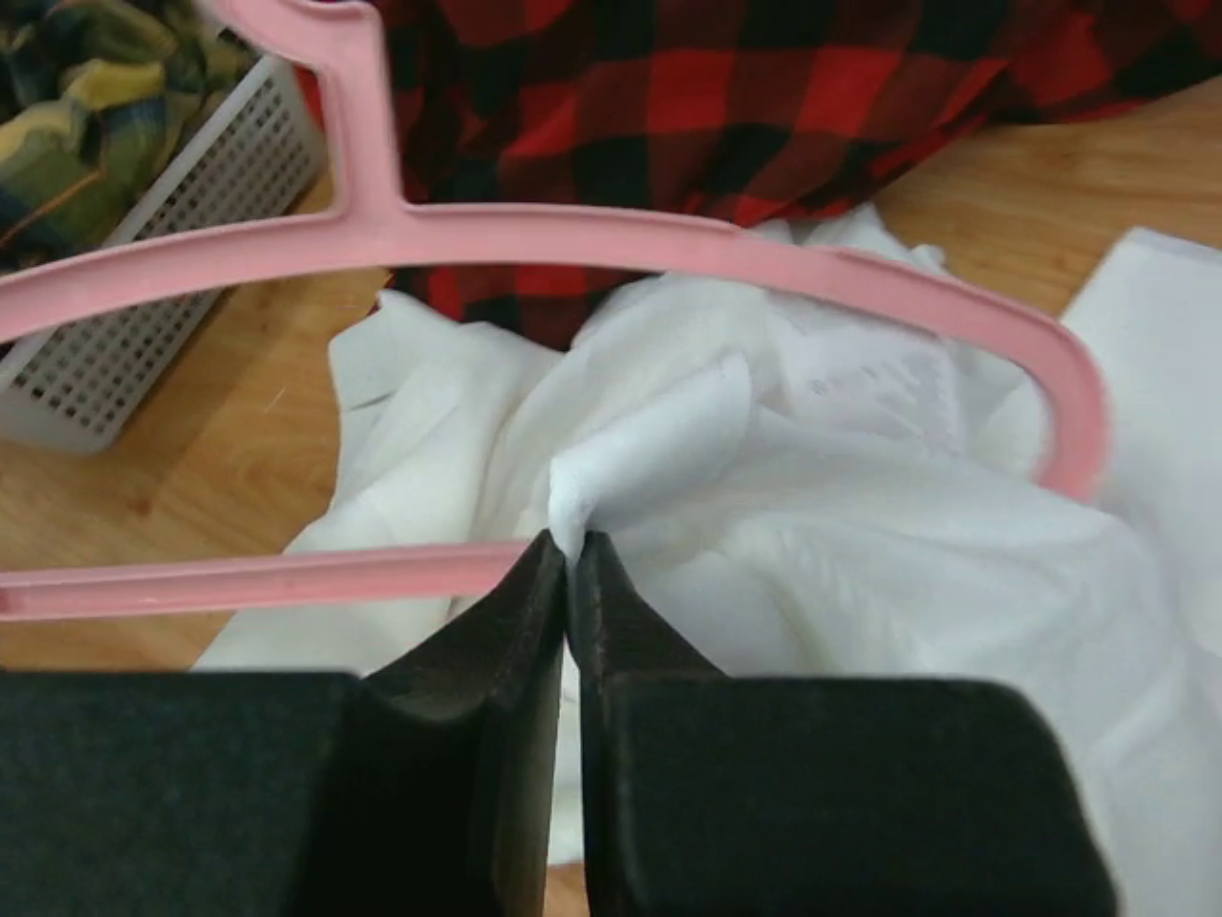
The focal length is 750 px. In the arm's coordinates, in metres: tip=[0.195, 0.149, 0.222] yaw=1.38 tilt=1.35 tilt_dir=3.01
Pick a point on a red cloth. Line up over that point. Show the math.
Red cloth: at (745, 113)
Going straight down, the gripper lands at: (573, 551)
Error right in the image: about 0.050 m
Error up in the image: about 0.272 m
Image right, in the arm's axes = (cos(yaw), sin(yaw)) = (cos(1.38), sin(1.38)) = (0.190, 0.982)
Image up, in the arm's axes = (-sin(yaw), cos(yaw)) = (-0.982, 0.190)
Move = error right * image right + error up * image up = 0.050 * (0.190, 0.982) + 0.272 * (-0.982, 0.190) = (-0.258, 0.101) m
New position = tip + move = (0.195, 0.149) + (-0.258, 0.101) = (-0.063, 0.250) m
Distance to move = sqrt((-0.258)^2 + 0.101^2) = 0.277 m
Already lined up (within 0.02 m)? 0.277 >= 0.02, so no
